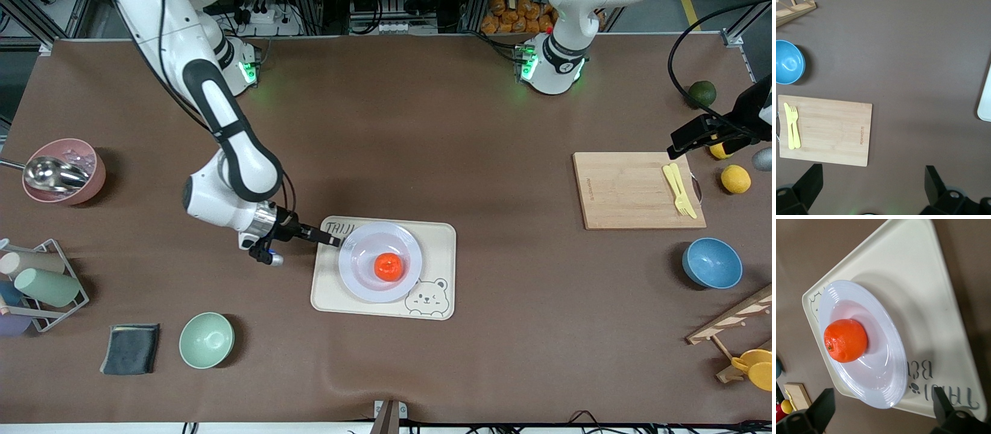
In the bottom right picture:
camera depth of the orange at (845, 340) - 27.6 cm
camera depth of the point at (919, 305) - 21.6 cm
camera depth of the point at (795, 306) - 52.3 cm
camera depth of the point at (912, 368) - 26.1 cm
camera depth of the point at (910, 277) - 21.4 cm
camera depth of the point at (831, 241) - 30.8 cm
